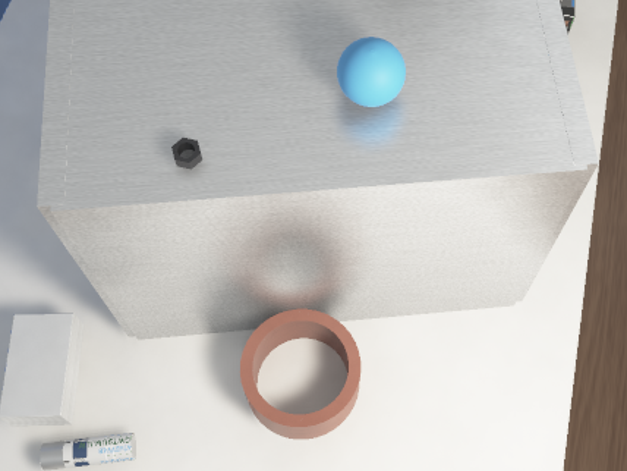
- Euclidean the nut located at (186, 160)–the box located at (41, 370): 10.9 in
- depth to the nut located at (186, 160): 21.0 in
- point (248, 388) distance from viewpoint: 27.3 in
- the box located at (41, 370) camera distance: 28.3 in
- farther from viewpoint the ball located at (371, 71) vs point (308, 257): point (308, 257)
- point (164, 103) z distance from camera: 22.1 in
- lens-to-point (309, 81) distance: 22.3 in
- depth at point (280, 112): 21.9 in
